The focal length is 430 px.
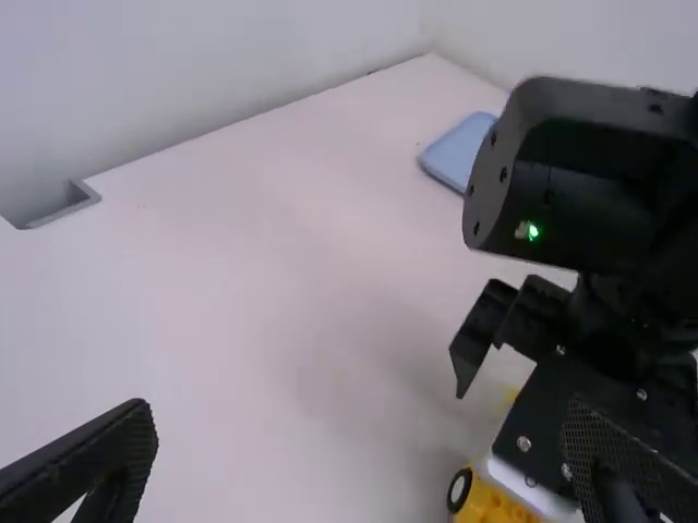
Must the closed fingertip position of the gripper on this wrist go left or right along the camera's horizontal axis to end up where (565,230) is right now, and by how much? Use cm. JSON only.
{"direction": "right", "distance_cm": 7.6}

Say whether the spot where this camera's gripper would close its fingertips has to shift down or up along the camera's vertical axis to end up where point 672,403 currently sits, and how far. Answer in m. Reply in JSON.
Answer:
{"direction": "down", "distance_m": 0.033}

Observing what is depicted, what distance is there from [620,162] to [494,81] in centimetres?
78.0

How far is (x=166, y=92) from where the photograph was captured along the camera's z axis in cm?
41.5

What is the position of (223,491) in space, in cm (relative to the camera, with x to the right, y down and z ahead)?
(-7.7, 12.9, 24.0)

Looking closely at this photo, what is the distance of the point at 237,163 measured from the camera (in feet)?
1.471

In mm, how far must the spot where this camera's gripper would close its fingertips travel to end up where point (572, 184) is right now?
112

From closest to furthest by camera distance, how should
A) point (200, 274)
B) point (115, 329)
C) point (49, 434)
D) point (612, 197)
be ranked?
point (612, 197) → point (49, 434) → point (115, 329) → point (200, 274)

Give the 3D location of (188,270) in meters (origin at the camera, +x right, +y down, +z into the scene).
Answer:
(-0.135, 0.004, 0.337)

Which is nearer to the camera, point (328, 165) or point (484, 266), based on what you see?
point (484, 266)

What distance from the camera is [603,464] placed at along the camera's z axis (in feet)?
0.264

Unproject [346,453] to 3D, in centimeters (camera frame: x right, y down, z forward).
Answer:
(-0.8, 12.2, 27.5)

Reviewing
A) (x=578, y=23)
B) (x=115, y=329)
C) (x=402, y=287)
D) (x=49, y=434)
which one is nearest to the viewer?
(x=49, y=434)

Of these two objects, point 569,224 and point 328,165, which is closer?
point 569,224

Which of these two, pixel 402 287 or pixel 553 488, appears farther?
pixel 402 287

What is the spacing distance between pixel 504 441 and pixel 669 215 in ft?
0.371

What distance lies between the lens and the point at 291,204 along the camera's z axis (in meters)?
0.429

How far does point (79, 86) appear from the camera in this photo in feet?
1.123

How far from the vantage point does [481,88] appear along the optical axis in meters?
0.826

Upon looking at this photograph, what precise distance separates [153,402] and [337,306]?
0.504ft

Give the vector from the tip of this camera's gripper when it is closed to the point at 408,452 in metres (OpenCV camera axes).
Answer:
(0.033, 0.093, 0.194)

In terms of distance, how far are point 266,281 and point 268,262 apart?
22 mm

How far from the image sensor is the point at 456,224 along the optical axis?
48.7 centimetres

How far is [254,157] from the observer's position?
0.465m

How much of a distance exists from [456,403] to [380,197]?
0.802 feet

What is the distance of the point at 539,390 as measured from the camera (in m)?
0.201

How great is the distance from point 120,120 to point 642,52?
0.742 metres
